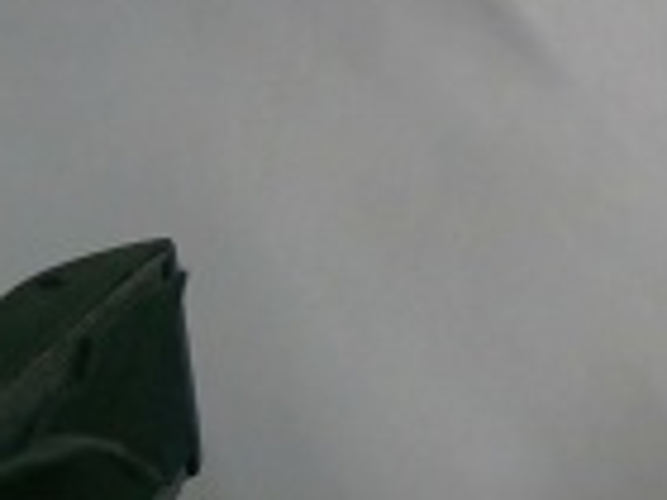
1. Q: distance between point (526,411) and point (564,445) in cm?
0.7
2. Point (454,35) further away than point (564,445)? Write 1 for yes and 0 for no.
1
3. Find the distance between point (92,111) and the camera. Give it in cm.
18.5
4. Not the pixel distance, the real one: how far is point (454,35) from point (302,7) in cm?
2.7
5. Find the depth of point (216,202). Give it in cm.
17.2
6. What's farther from the viewpoint: point (302,7) or point (383,302)?
point (302,7)
